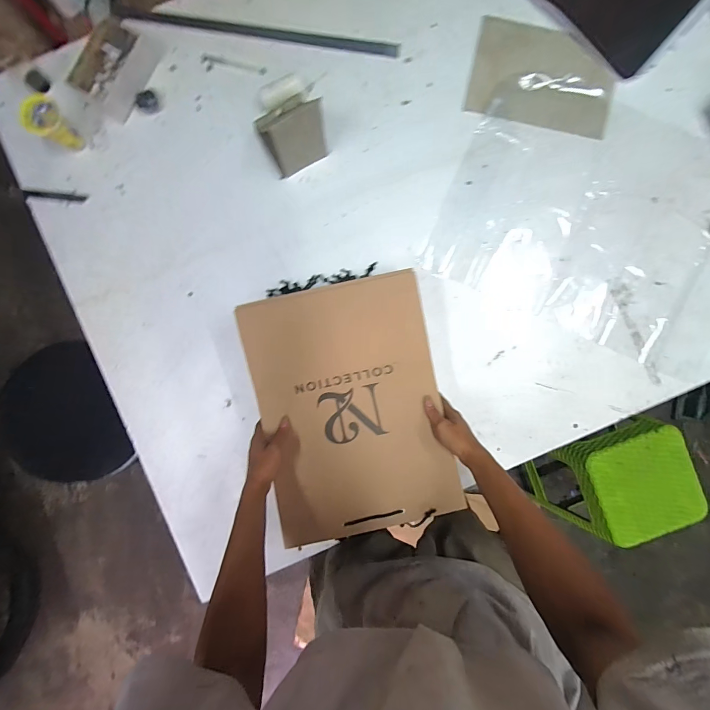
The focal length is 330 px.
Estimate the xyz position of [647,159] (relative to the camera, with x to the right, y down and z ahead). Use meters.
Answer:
(0.641, -0.429, 0.731)

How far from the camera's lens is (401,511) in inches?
23.89

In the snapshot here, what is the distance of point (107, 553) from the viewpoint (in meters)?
1.511

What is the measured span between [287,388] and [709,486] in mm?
1972

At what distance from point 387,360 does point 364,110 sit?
566 millimetres

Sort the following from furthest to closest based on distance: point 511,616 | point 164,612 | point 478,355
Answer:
point 164,612
point 478,355
point 511,616

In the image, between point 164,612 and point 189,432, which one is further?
point 164,612

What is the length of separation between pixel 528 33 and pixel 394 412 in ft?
2.916

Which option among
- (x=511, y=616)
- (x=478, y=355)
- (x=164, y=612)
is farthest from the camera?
(x=164, y=612)

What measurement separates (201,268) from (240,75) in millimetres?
435

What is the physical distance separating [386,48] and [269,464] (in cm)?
91.4

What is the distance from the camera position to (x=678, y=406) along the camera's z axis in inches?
54.80

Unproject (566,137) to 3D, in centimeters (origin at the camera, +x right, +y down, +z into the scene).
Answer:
(47.1, -48.3, 74.2)

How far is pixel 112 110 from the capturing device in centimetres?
73.6

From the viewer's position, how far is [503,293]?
731 millimetres

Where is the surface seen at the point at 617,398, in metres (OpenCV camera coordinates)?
(0.576, 0.096, 0.731)

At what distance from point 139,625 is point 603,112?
244.1 cm

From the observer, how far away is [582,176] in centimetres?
74.2

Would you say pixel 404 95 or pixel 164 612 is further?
pixel 164 612

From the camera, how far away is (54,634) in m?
1.501

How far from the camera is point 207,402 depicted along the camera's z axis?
73.9cm

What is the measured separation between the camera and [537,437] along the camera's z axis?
72.7 cm

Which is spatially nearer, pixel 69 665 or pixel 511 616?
pixel 511 616
